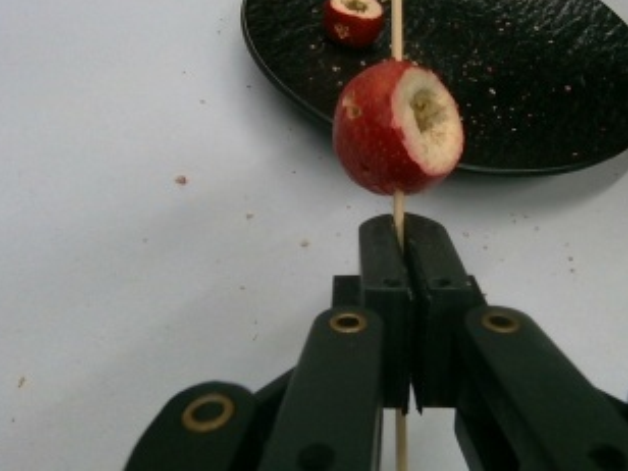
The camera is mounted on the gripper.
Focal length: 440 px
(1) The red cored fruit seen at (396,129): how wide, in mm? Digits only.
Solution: 25
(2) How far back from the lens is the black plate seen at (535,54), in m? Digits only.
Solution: 0.24
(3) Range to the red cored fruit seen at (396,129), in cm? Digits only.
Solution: 8
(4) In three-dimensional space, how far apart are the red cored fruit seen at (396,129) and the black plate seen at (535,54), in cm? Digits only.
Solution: 20
